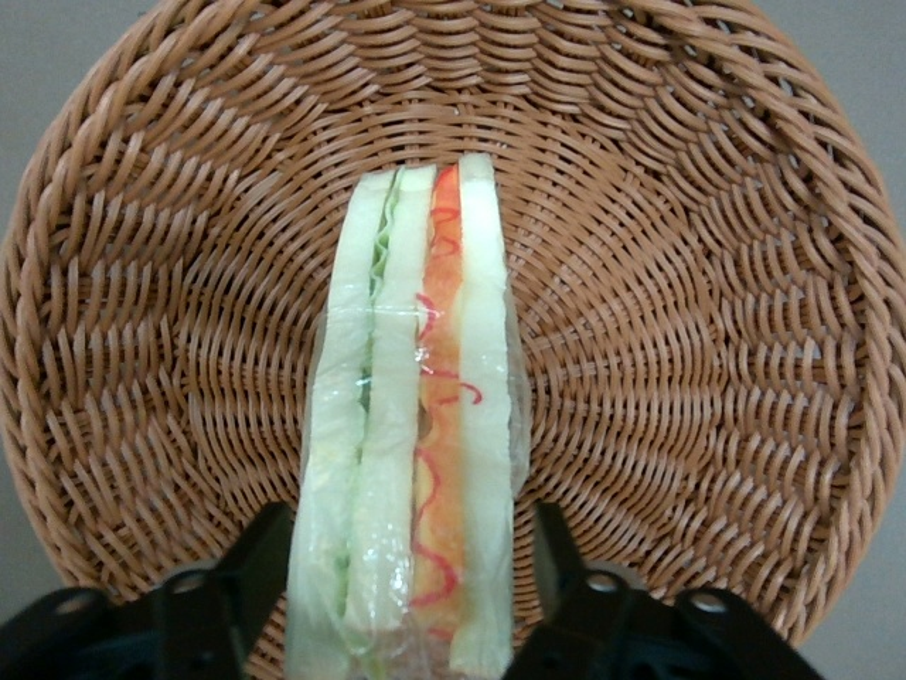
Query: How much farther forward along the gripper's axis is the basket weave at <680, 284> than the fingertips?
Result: 5.3 cm
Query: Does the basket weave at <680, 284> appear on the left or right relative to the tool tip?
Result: right
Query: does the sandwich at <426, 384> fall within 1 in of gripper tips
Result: no
